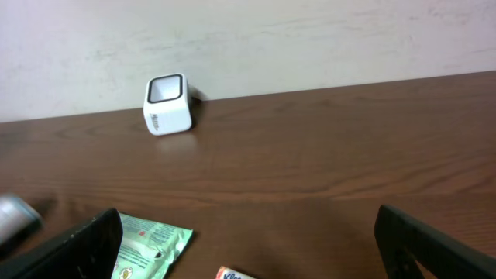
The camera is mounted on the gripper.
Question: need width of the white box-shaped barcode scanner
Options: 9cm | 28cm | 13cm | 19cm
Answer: 9cm

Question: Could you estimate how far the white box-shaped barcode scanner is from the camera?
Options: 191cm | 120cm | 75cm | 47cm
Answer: 47cm

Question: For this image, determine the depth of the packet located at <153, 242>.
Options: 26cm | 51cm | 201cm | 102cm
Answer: 26cm

